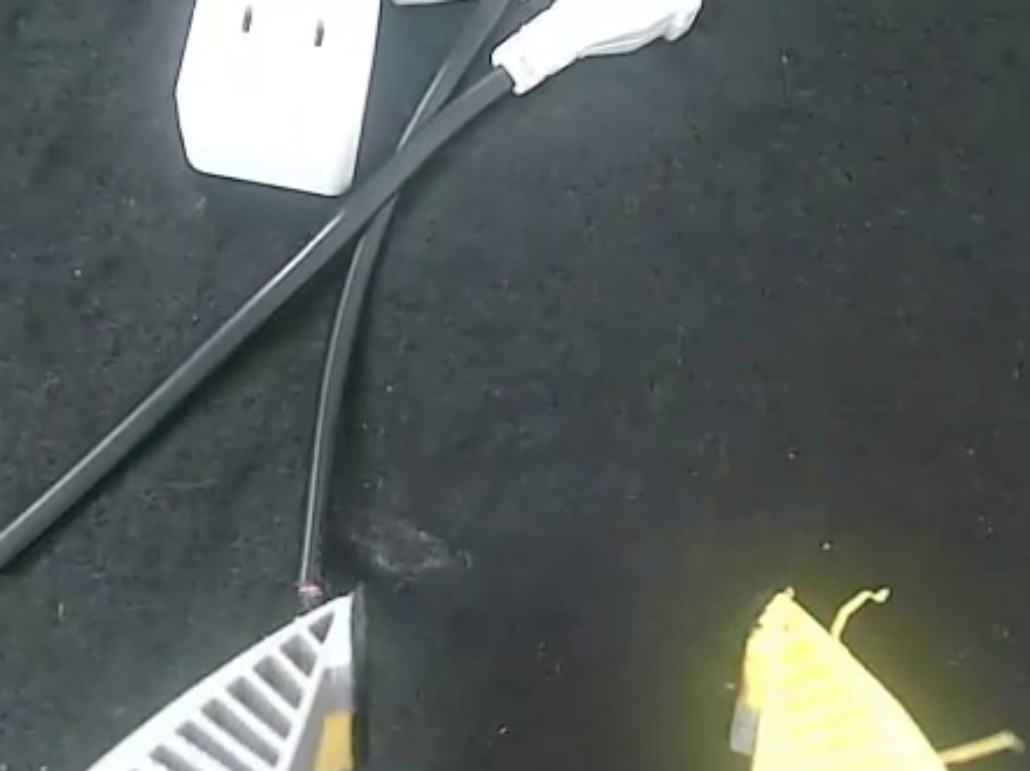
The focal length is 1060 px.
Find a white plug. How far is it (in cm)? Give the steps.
Position in the image: (283, 40)
Edges: (186, 38), (370, 68)
Span in the image = sqrt((370 - 186)**2 + (68 - 38)**2) = 186 px
Actual span ~ 2.9 cm
Distance = focal length * actual span / span in the image = 1060 * 2.9 / 186 = 16.5 cm
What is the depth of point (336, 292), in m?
0.19
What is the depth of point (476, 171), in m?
0.20
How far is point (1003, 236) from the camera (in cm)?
21.3
